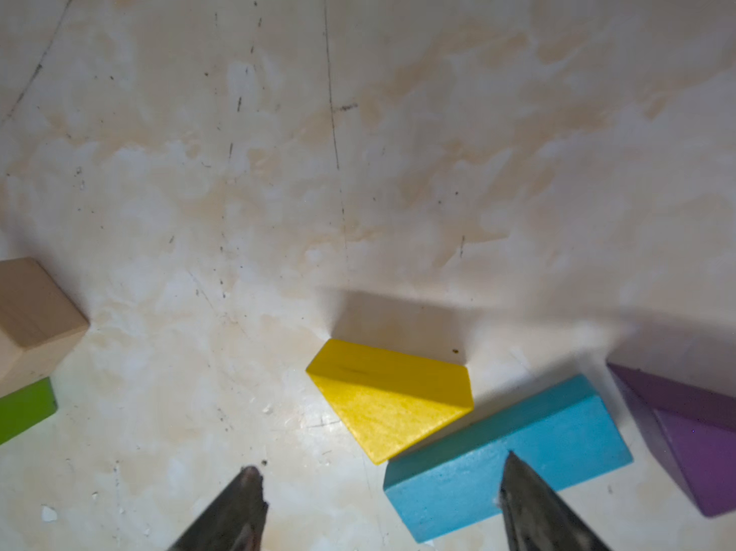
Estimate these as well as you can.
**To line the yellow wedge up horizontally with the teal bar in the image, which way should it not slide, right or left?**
left

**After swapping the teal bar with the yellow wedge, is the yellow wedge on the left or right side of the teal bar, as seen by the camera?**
right

